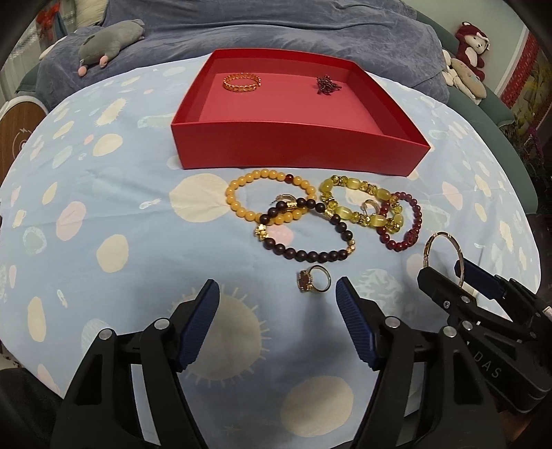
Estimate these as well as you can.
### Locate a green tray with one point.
I don't see the green tray anywhere in the frame.

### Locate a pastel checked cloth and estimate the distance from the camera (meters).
I don't see the pastel checked cloth anywhere in the frame.

### Give the pixel coordinates of a blue spotted cloth.
(121, 207)

### Estimate how far the surface at (147, 147) lies from the surface at (399, 135) in the physical scene. I need it in meters.
0.290 m

### Length of the straight line joining the surface at (201, 177) and the red tray at (297, 157) in meters?
0.085 m

